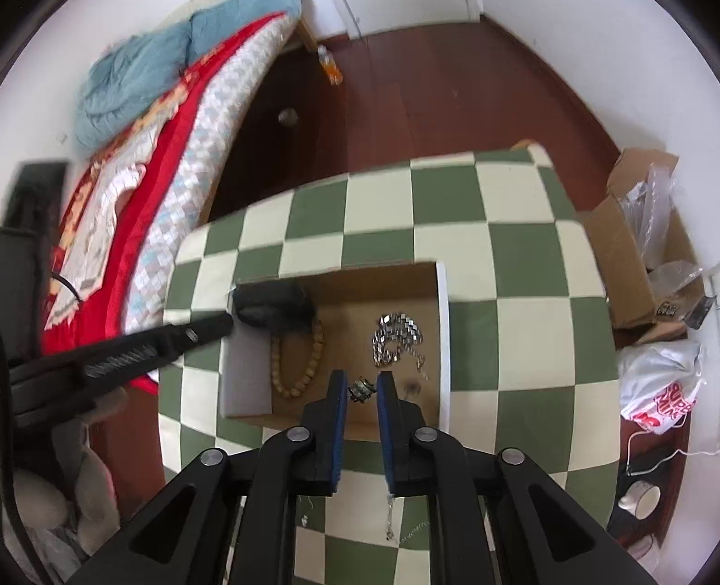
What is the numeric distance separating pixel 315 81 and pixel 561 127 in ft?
3.970

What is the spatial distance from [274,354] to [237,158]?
121.5cm

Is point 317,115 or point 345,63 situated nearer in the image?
point 317,115

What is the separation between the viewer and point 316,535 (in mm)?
200

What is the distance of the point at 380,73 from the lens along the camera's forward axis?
1067 millimetres

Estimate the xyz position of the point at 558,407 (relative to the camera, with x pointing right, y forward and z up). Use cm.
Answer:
(16.5, 17.9, -9.3)

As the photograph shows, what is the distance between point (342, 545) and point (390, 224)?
0.326 metres

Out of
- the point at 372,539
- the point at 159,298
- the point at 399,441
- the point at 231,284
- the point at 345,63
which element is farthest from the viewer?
the point at 345,63

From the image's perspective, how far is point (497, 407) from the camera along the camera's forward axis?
197 millimetres

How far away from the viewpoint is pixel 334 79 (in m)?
1.114

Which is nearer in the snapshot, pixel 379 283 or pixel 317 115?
pixel 379 283

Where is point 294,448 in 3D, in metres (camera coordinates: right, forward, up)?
(-0.018, 0.065, -0.041)

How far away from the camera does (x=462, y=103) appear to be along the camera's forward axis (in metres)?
0.858

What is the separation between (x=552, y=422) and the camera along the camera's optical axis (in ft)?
0.578

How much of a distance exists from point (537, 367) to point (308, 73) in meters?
1.780

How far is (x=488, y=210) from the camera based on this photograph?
25.1 centimetres

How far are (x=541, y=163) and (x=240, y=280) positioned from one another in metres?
0.377

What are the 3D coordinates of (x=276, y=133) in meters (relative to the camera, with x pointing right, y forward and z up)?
(-0.376, 1.105, 0.726)

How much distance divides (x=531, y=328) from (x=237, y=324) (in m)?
0.252

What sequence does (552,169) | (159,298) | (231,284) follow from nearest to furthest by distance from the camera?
(552,169) → (231,284) → (159,298)

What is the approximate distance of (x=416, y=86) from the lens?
0.961 meters

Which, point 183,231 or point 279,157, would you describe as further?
point 279,157

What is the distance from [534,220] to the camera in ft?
0.764
